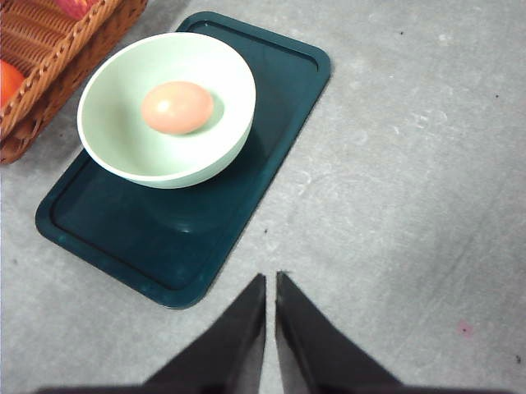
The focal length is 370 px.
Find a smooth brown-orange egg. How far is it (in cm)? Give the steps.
Location: (176, 107)
Edge pixels: (141, 107), (212, 107)
Size in pixels = 212 - 141 = 71 px
Actual size ~ 5.8 cm
Distance from the camera = focal length * actual size / size in pixels = 370 * 5.8 / 71 = 30.2 cm
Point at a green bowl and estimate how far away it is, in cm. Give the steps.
Location: (150, 158)
Edge pixels: (83, 92), (250, 125)
Size in pixels = sqrt((250 - 83)**2 + (125 - 92)**2) = 170 px
Actual size ~ 13.0 cm
Distance from the camera = focal length * actual size / size in pixels = 370 * 13.0 / 170 = 28.3 cm
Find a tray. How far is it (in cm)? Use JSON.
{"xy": [165, 242], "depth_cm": 29.7}
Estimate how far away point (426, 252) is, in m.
0.284
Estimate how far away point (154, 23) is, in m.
0.394
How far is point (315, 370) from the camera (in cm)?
7.1
